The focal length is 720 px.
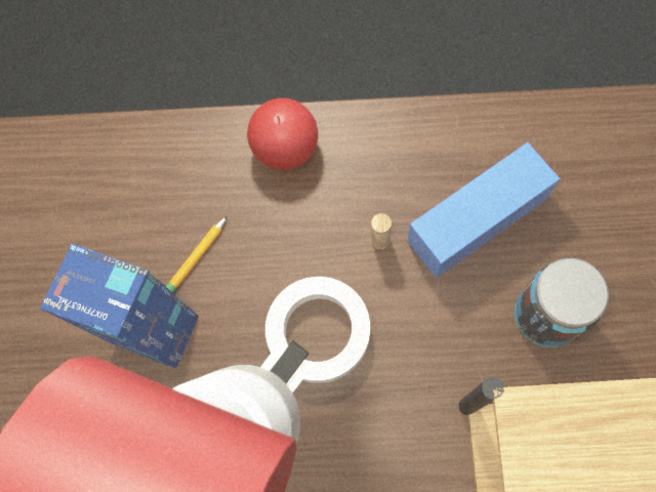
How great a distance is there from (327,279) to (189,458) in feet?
1.986

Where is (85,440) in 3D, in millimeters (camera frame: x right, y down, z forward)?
(-70, 56, 211)

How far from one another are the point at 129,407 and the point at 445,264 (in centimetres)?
60.4

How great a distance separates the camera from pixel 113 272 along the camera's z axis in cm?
64.7

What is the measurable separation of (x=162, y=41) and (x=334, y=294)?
1.216m

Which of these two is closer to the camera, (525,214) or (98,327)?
(98,327)

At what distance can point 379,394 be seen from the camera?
2.612 ft

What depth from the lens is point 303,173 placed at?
880mm

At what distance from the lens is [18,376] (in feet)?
2.711

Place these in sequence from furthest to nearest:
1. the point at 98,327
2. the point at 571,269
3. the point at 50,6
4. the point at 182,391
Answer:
1. the point at 50,6
2. the point at 571,269
3. the point at 98,327
4. the point at 182,391

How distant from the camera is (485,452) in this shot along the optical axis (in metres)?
0.761

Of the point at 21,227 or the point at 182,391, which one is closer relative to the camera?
the point at 182,391

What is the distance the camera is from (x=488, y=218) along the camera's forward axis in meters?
0.784

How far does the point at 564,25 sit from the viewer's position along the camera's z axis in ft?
5.754

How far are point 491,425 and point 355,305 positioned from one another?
7.66 inches

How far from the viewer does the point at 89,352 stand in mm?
830

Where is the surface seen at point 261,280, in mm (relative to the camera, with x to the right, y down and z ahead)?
(-76, 40, 843)
